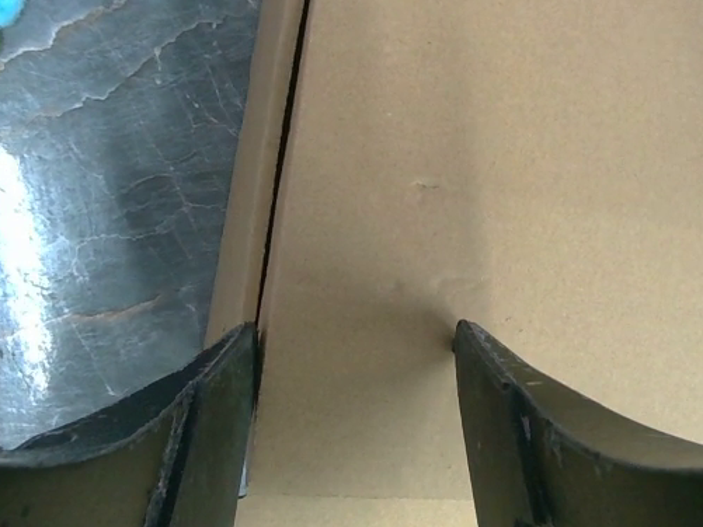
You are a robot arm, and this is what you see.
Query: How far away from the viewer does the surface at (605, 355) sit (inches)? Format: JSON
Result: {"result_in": 6.7}
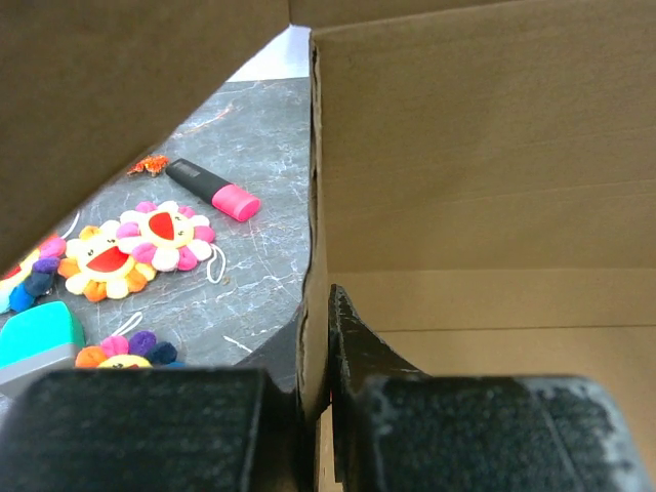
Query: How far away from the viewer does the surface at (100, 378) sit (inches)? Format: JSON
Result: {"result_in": 1.4}
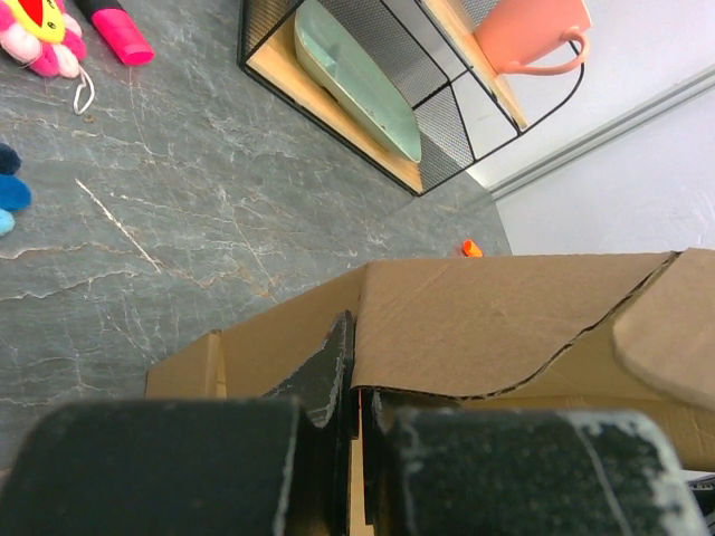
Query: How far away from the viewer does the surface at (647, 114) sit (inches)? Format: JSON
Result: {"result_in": 31.6}
